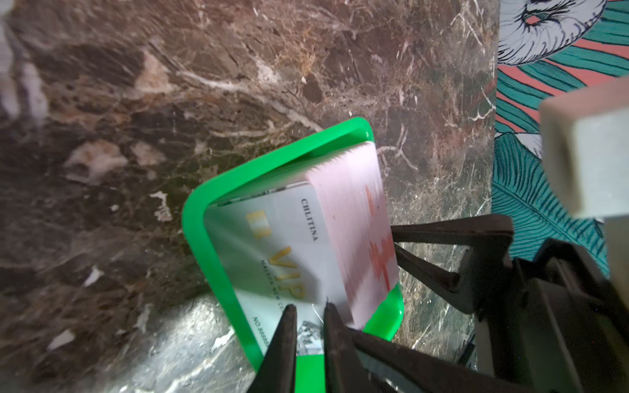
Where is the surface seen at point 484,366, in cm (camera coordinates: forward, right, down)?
(11.5, 9.3, 8.6)

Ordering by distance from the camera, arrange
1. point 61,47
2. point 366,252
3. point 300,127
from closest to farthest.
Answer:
point 61,47
point 366,252
point 300,127

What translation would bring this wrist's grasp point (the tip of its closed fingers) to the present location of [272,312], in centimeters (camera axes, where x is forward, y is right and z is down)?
(1.6, -1.7, 0.6)

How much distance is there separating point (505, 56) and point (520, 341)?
2.043 ft

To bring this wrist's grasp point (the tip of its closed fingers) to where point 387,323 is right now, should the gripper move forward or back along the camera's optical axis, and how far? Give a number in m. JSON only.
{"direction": "forward", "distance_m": 0.050}

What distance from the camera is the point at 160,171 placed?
0.09 metres

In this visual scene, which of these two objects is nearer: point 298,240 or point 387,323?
point 298,240

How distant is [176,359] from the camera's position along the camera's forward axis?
0.325ft

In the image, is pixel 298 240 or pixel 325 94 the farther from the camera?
pixel 325 94

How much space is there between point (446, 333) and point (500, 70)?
0.54m

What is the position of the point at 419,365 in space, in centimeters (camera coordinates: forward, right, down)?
(7.8, 3.9, 5.8)

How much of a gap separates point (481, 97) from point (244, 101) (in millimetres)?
443

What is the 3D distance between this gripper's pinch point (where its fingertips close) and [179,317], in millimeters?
57

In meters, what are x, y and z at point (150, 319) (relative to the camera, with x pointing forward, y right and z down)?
(0.092, -0.066, 0.051)

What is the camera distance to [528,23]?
461 millimetres

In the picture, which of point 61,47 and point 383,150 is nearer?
point 61,47

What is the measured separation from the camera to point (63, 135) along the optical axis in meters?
0.07

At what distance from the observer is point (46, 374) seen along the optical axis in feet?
0.24

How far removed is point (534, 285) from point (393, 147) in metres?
0.14

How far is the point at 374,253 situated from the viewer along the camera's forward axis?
0.12m

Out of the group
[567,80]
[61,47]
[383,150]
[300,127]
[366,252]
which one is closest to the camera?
[61,47]

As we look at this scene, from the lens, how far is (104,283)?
82mm

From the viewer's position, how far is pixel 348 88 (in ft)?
0.53

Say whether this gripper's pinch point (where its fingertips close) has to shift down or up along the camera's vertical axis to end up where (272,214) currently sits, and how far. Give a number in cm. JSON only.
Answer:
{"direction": "up", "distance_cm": 4.2}

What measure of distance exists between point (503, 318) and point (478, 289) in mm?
17

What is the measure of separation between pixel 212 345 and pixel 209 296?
2.4cm

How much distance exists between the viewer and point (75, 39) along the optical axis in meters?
0.07
